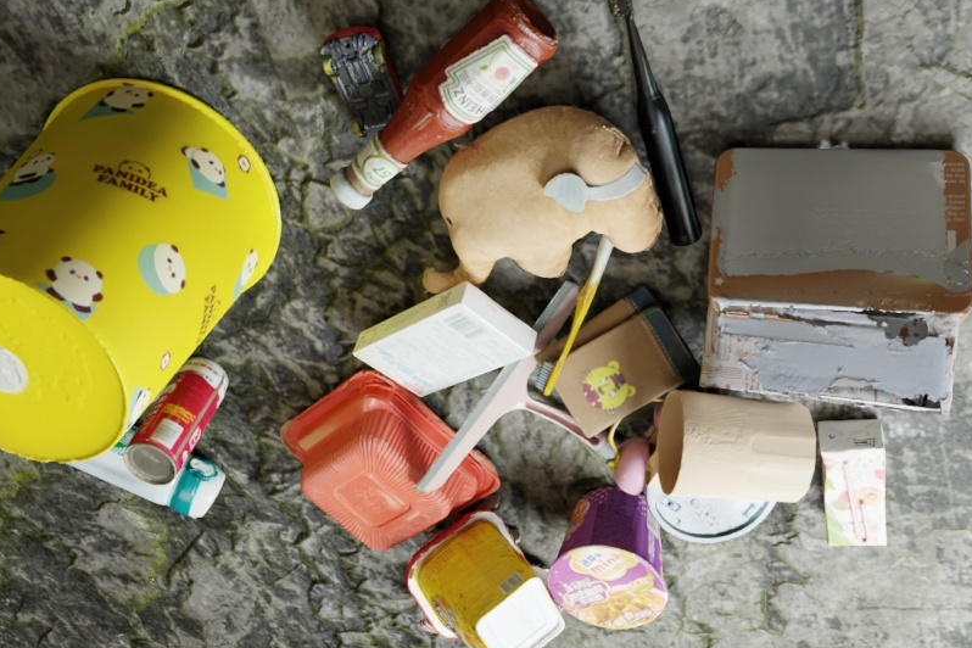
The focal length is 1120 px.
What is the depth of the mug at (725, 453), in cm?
89.7
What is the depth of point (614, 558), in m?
1.020
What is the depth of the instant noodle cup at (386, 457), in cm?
109.5
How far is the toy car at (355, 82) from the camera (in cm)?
86.7
